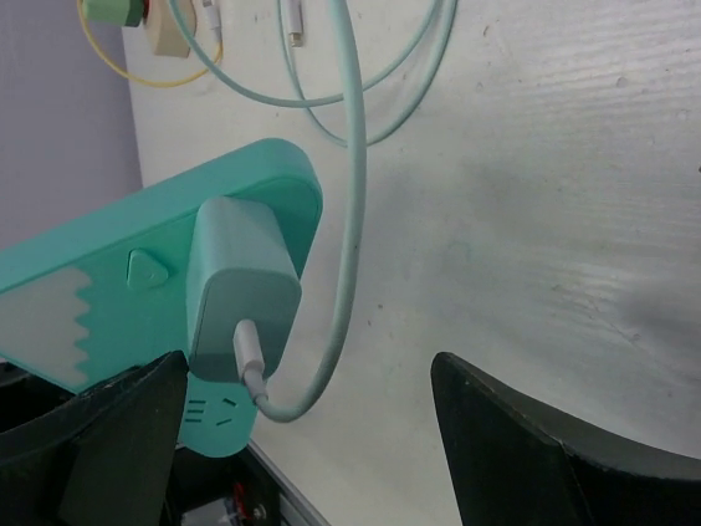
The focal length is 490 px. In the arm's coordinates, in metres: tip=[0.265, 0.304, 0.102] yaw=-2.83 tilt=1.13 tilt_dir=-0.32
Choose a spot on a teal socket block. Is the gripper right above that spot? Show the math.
Teal socket block: pixel (81, 304)
Where the gripper would land: (308, 365)
Offset right in the picture ≈ -0.058 m
Offset up in the picture ≈ 0.012 m
Picture right, in the arm's axes = (cos(yaw), sin(yaw)) = (cos(-2.83), sin(-2.83)) = (-0.952, -0.307)
Picture up, in the arm's axes = (-sin(yaw), cos(yaw)) = (0.307, -0.952)
Move = offset right × picture right + offset up × picture up = -0.058 × (-0.952, -0.307) + 0.012 × (0.307, -0.952) = (0.059, 0.006) m
Goal = tip + move = (0.265, 0.304) + (0.059, 0.006) = (0.324, 0.310) m
Length of the move = √(0.059² + 0.006²) = 0.059 m
Lined up (within 0.02 m)? 0.059 ≥ 0.02, so no
